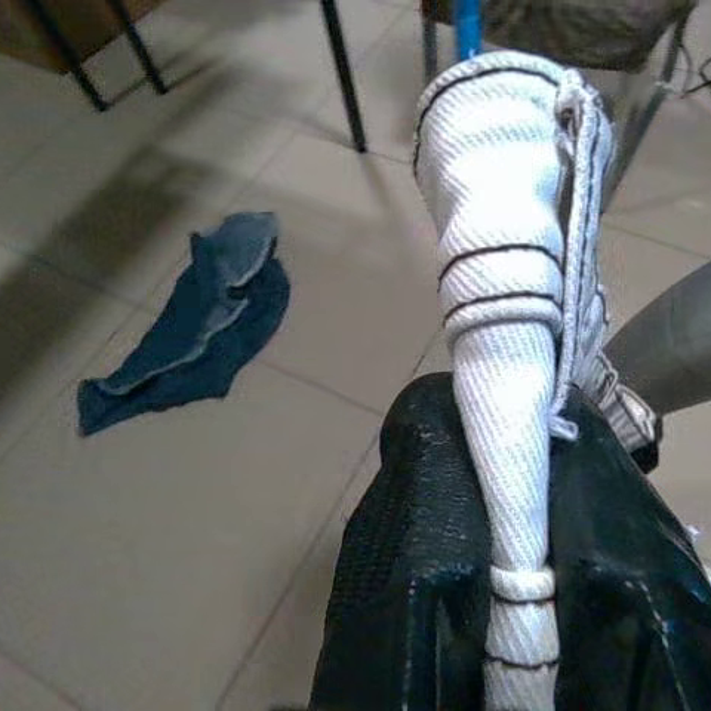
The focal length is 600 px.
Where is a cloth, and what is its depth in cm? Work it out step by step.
Position in the image: (224, 310)
Opposite edges: (134, 415), (278, 225)
Apparent span = sqrt((278 - 134)^2 + (415 - 225)^2) = 238 px
Real span ≈ 42.6 cm
Distance = focal length * real span / apparent span = 600 * 42.6 / 238 = 107.4 cm
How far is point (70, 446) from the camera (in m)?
0.96
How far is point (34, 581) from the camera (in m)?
0.87
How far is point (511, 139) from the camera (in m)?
0.08
